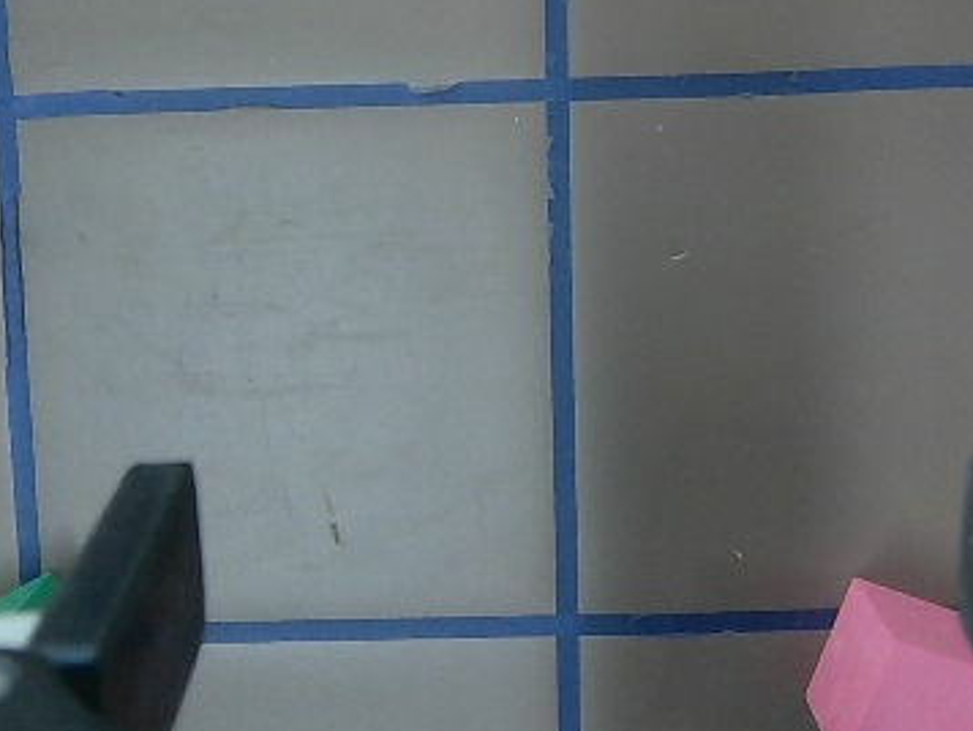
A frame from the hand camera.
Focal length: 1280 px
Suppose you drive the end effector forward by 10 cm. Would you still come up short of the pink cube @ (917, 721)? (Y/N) Y
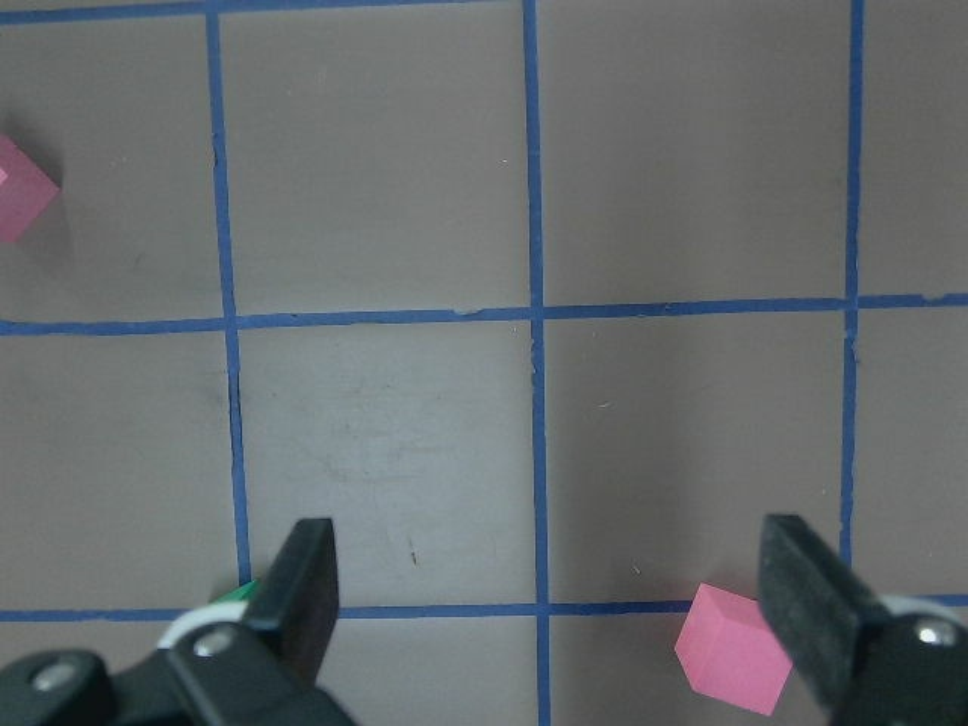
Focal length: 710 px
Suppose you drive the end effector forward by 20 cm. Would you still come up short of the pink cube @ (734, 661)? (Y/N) Y
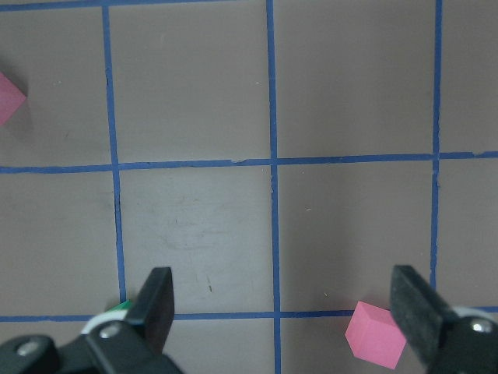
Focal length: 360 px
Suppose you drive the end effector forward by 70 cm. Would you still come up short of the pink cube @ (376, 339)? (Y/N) N
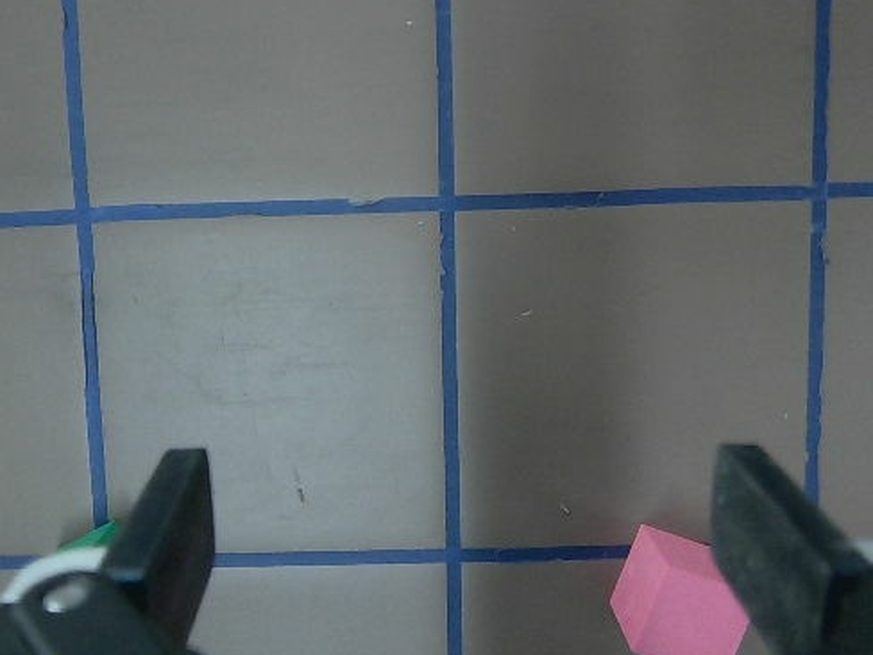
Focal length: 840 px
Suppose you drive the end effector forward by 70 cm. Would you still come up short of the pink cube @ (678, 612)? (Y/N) N
